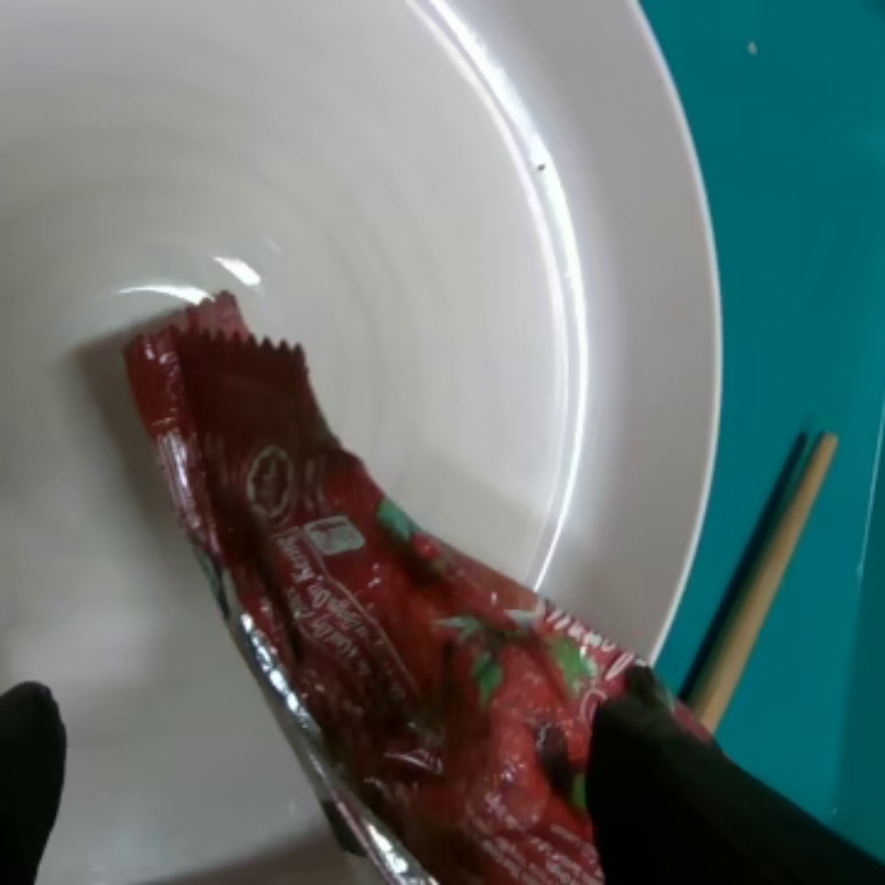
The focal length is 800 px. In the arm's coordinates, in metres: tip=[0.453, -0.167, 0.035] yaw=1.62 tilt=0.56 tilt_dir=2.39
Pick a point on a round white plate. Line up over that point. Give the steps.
Round white plate: at (394, 163)
Spot straight below the gripper: (303, 709)
Gap right in the picture ≈ 0.024 m
Gap up in the picture ≈ 0.075 m
Picture right, in the arm's axes = (cos(yaw), sin(yaw)) = (cos(1.62), sin(1.62)) = (-0.049, 0.999)
Picture up, in the arm's axes = (-sin(yaw), cos(yaw)) = (-0.999, -0.049)
Move = gap right × picture right + gap up × picture up = 0.024 × (-0.049, 0.999) + 0.075 × (-0.999, -0.049) = (-0.076, 0.020) m
Goal = tip + move = (0.453, -0.167) + (-0.076, 0.020) = (0.377, -0.147) m
Distance to move = √((-0.076)² + 0.020²) = 0.079 m
Already lined up (within 0.02 m)? 0.079 ≥ 0.02, so no
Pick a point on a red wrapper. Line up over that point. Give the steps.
Red wrapper: at (438, 679)
Spot straight below the gripper: (303, 709)
Gap right in the picture ≈ 0.014 m
Gap up in the picture ≈ 0.004 m
Picture right, in the arm's axes = (cos(yaw), sin(yaw)) = (cos(1.62), sin(1.62)) = (-0.049, 0.999)
Picture up, in the arm's axes = (-sin(yaw), cos(yaw)) = (-0.999, -0.049)
Move = gap right × picture right + gap up × picture up = 0.014 × (-0.049, 0.999) + 0.004 × (-0.999, -0.049) = (-0.005, 0.014) m
Goal = tip + move = (0.453, -0.167) + (-0.005, 0.014) = (0.448, -0.153) m
Distance to move = √((-0.005)² + 0.014²) = 0.015 m
Already lined up (within 0.02 m)? 0.015 < 0.02, so yes
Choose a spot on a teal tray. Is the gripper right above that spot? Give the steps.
Teal tray: at (854, 97)
Spot straight below the gripper: (303, 709)
Gap right in the picture ≈ 0.140 m
Gap up in the picture ≈ 0.104 m
Picture right, in the arm's axes = (cos(yaw), sin(yaw)) = (cos(1.62), sin(1.62)) = (-0.049, 0.999)
Picture up, in the arm's axes = (-sin(yaw), cos(yaw)) = (-0.999, -0.049)
Move = gap right × picture right + gap up × picture up = 0.140 × (-0.049, 0.999) + 0.104 × (-0.999, -0.049) = (-0.111, 0.135) m
Goal = tip + move = (0.453, -0.167) + (-0.111, 0.135) = (0.342, -0.032) m
Distance to move = √((-0.111)² + 0.135²) = 0.175 m
Lined up (within 0.02 m)? 0.175 ≥ 0.02, so no
